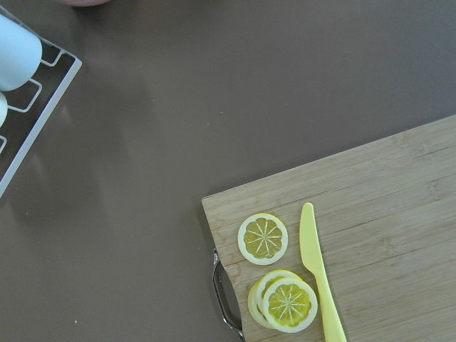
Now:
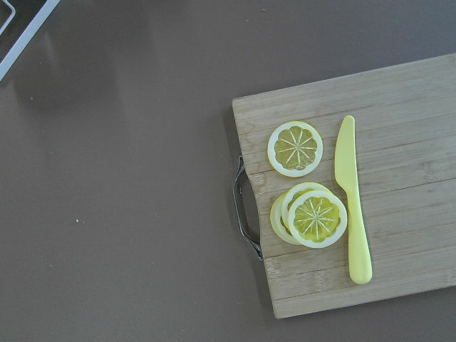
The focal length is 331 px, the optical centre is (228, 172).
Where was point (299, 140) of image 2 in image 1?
[265, 230]
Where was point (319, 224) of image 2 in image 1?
[292, 310]
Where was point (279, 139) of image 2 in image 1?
[247, 231]
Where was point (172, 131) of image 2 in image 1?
[152, 230]
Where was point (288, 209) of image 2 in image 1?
[263, 297]
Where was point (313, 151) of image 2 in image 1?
[279, 239]
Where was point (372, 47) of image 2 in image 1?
[324, 133]
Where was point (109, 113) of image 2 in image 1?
[95, 220]
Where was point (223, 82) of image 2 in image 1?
[193, 180]
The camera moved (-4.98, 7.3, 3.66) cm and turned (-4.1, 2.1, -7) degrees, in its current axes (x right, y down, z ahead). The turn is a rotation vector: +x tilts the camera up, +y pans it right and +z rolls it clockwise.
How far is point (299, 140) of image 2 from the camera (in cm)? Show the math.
Same point in image 1: (265, 230)
Lens distortion: small
Without the rotation = (265, 230) rotated by (4.1, -2.1, 7) degrees = (247, 209)
Shift in y = 209 - 140 = 69 px
Pixels from centre = 209 - 172 = 37 px
Depth = (focal length × move down - pixels from centre × move ahead) / shift = (331 × 7.3 - 37 × 3.66) / 69 = (2416.3 - 135.42) / 69 = 2280.88 / 69 = 33.1 cm
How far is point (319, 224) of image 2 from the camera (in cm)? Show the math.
Same point in image 1: (292, 310)
Lens distortion: small
Without the rotation = (292, 310) rotated by (4.1, -2.1, 7) degrees = (263, 288)
Shift in y = 288 - 224 = 64 px
Pixels from centre = 288 - 172 = 116 px
Depth = (focal length × move down - pixels from centre × move ahead) / shift = (331 × 7.3 - 116 × 3.66) / 64 = (2416.3 - 424.56) / 64 = 1991.74 / 64 = 31.1 cm
